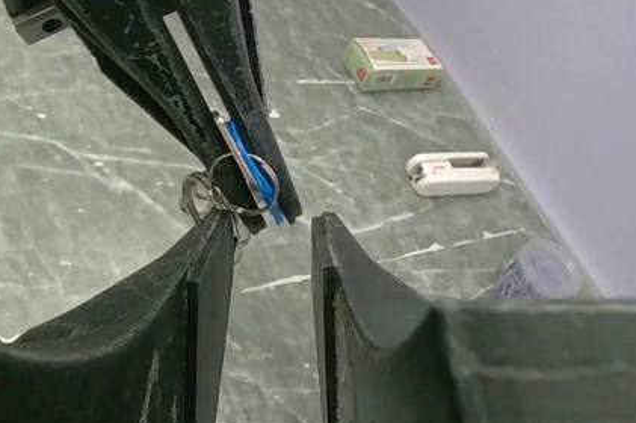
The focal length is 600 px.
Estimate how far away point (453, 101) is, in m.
0.744
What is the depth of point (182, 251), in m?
0.112
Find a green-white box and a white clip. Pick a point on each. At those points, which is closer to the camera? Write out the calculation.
Green-white box: pixel (382, 64), depth ≈ 67.4 cm
White clip: pixel (446, 172), depth ≈ 60.8 cm
Depths: 60.8 < 67.4
Answer: white clip
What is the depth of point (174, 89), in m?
0.142
